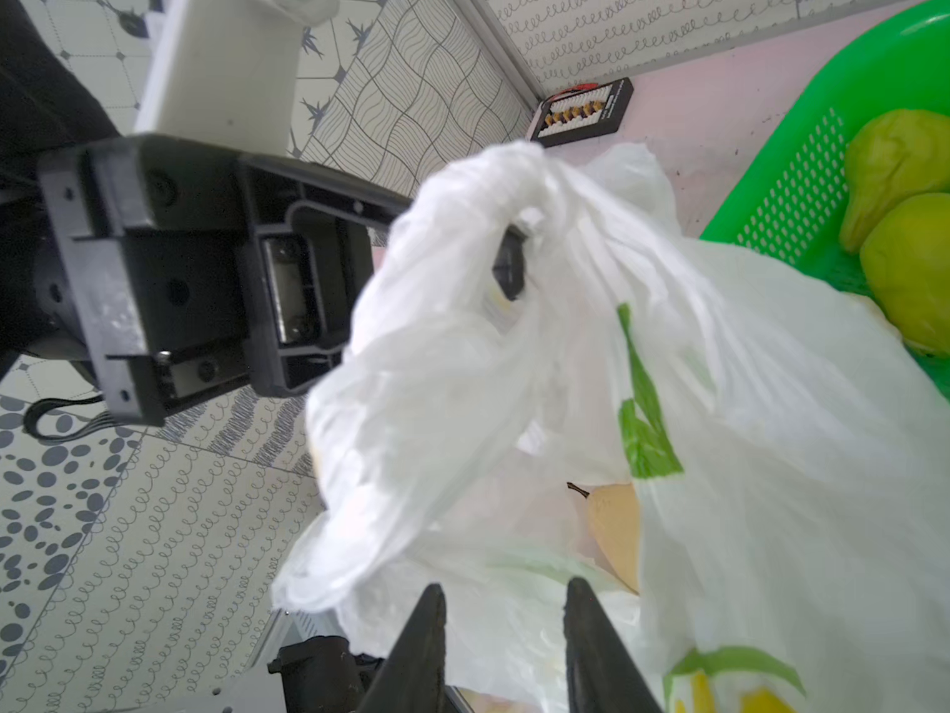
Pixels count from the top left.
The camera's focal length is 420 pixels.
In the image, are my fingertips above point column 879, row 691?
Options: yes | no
yes
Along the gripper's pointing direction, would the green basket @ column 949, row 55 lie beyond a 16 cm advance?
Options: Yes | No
Yes
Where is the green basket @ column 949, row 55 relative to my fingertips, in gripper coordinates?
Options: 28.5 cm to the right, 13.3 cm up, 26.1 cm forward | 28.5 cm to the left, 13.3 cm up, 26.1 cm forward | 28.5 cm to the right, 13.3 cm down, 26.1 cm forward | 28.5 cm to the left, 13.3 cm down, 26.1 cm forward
28.5 cm to the right, 13.3 cm up, 26.1 cm forward
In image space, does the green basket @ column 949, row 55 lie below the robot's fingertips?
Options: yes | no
no
